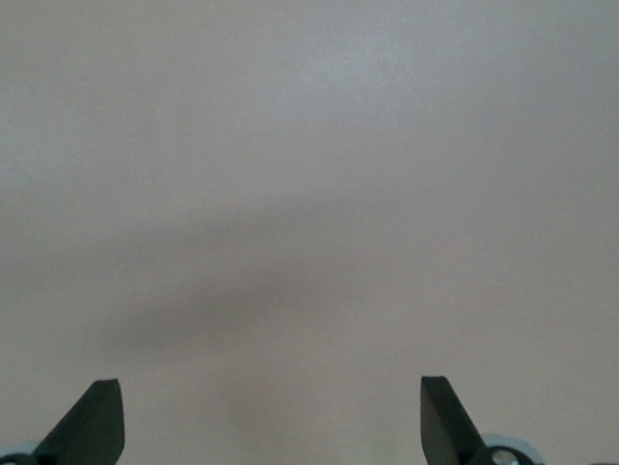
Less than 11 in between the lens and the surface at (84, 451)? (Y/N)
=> Y
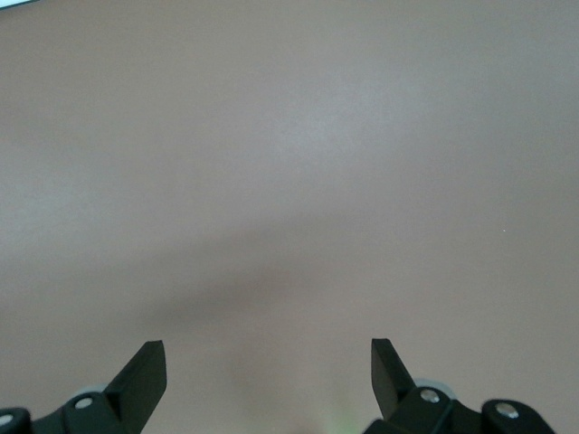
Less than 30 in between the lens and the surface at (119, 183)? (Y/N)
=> Y
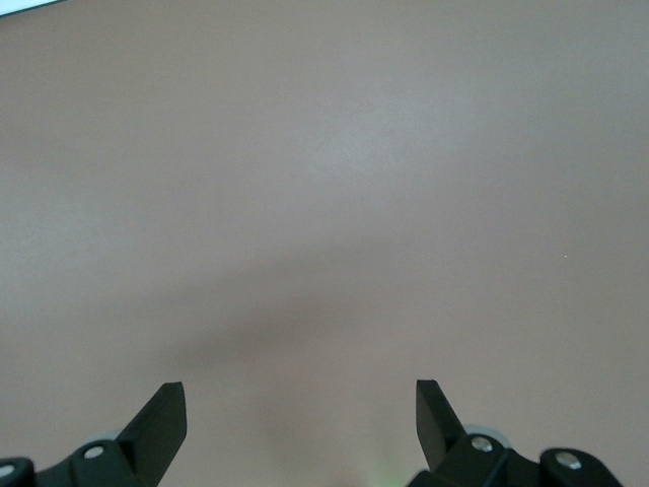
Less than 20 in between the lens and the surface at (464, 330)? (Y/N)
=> N
